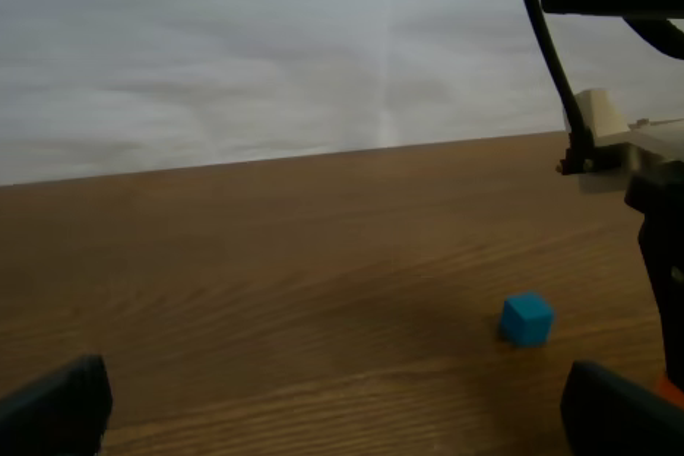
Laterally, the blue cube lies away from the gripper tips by 135 mm right.
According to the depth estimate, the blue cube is 341 mm from the camera.
